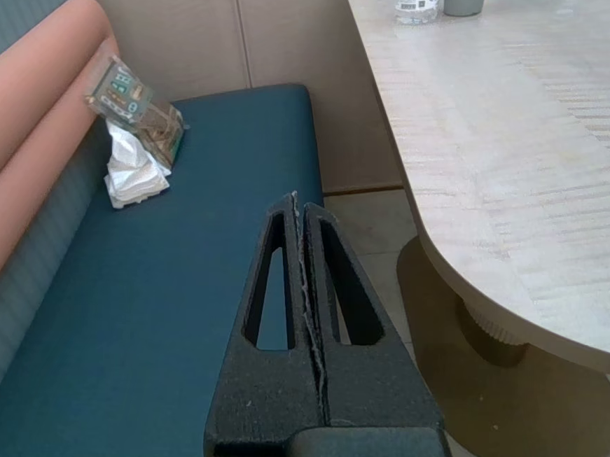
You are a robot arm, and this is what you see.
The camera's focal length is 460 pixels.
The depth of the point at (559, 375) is 108.9 cm.
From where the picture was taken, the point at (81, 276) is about 84.8 cm away.
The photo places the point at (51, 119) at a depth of 83.3 cm.
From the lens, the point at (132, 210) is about 99.5 cm away.
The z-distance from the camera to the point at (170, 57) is 140.8 cm.
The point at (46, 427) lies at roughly 61.1 cm from the camera.
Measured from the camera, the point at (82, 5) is 105.6 cm away.
